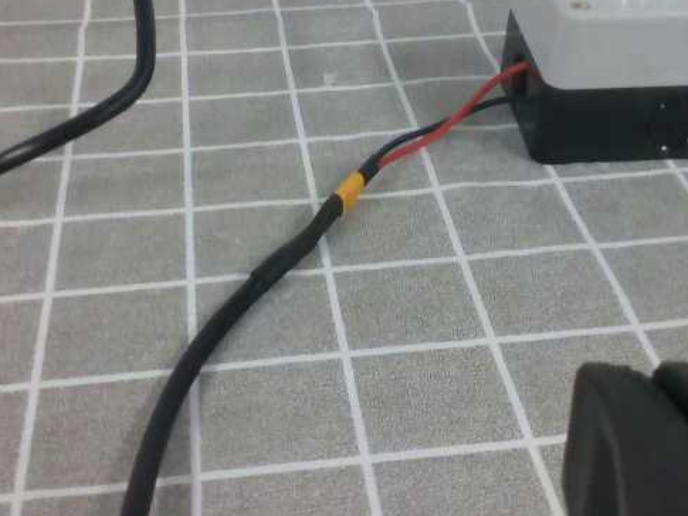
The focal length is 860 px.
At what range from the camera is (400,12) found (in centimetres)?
45.4

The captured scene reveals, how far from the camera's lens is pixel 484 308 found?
0.977ft

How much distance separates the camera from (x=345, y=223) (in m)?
0.330

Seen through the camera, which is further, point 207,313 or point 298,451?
point 207,313

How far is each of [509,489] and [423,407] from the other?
0.117 feet

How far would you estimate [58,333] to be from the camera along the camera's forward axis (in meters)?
0.287

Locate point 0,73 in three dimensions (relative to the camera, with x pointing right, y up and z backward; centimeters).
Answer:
(-16.5, 8.9, -40.8)

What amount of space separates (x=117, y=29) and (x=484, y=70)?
0.188 m

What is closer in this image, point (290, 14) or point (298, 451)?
point (298, 451)

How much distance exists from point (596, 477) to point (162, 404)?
177 mm

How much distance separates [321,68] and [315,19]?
50 mm

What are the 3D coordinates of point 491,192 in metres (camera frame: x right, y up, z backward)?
(0.058, 0.026, -0.344)

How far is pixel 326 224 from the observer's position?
1.043 feet

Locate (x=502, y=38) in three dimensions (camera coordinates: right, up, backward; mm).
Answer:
(79, 109, -432)

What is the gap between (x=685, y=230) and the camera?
12.89 inches

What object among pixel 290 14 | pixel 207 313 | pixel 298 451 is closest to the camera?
pixel 298 451

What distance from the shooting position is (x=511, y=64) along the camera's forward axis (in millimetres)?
384

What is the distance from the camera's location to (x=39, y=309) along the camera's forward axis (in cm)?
29.5

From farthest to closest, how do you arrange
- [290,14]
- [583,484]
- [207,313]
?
[290,14] → [207,313] → [583,484]

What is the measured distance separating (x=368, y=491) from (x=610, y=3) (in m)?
0.197

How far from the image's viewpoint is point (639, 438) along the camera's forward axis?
0.095 meters

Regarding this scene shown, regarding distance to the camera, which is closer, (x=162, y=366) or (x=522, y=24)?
(x=162, y=366)

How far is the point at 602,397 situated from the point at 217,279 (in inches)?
8.44
